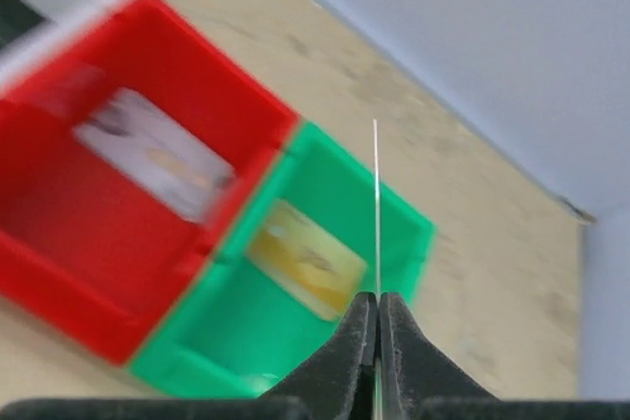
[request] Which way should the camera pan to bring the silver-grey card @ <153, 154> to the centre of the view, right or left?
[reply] left
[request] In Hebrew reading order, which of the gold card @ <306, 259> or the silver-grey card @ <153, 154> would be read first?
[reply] the gold card
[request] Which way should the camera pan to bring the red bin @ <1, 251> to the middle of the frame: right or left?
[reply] left
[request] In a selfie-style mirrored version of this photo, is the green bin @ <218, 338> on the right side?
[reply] yes
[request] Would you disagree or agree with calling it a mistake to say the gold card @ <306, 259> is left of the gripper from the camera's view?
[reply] disagree
